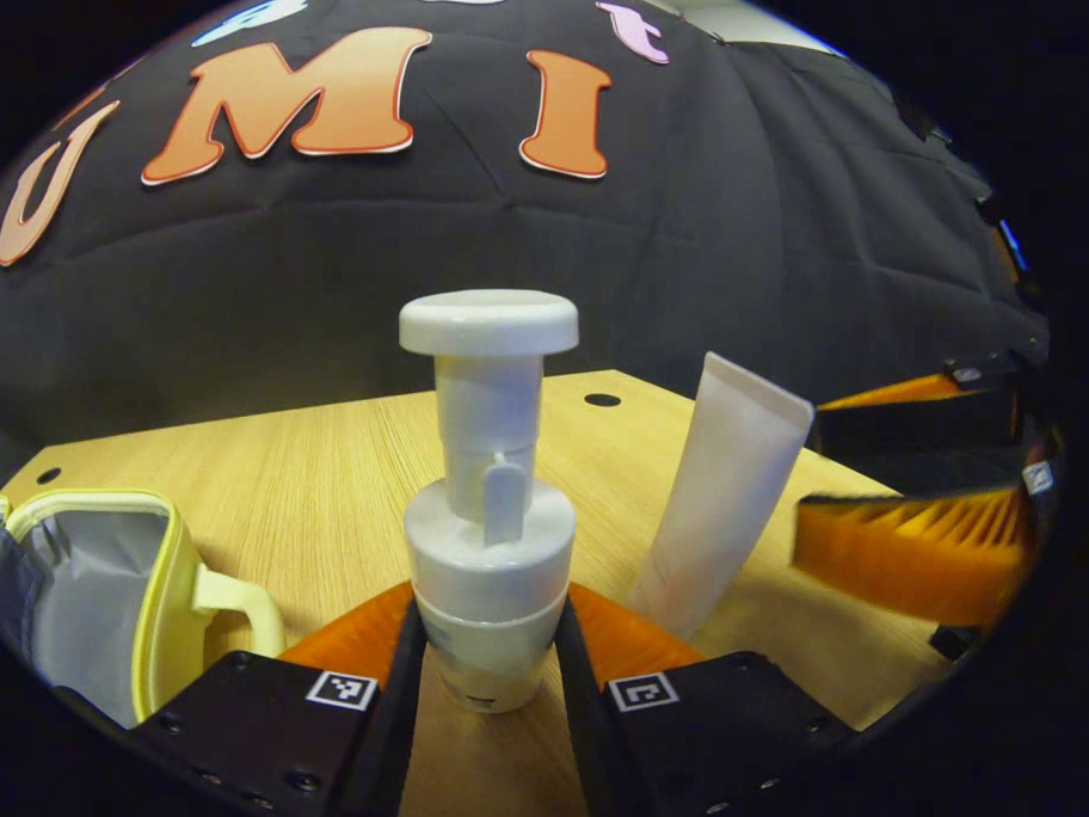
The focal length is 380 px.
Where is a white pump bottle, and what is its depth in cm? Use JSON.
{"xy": [486, 520], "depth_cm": 8.6}
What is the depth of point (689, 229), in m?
0.589
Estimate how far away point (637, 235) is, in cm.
56.2
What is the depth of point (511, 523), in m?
0.087
